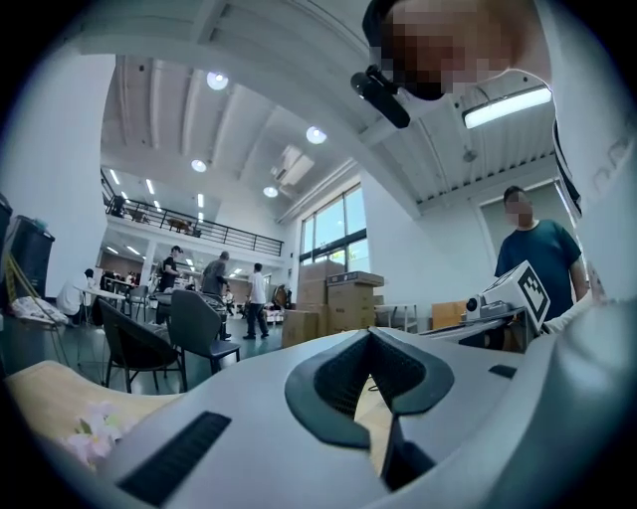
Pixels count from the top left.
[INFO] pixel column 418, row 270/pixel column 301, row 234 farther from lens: Pixel column 301, row 234.
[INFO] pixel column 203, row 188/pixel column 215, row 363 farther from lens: Pixel column 203, row 188.
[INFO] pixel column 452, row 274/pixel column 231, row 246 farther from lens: Pixel column 231, row 246.
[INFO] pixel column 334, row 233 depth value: 4.89m.
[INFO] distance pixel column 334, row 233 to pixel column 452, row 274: 3.49m.
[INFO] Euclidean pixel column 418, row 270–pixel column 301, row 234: 4.68m.
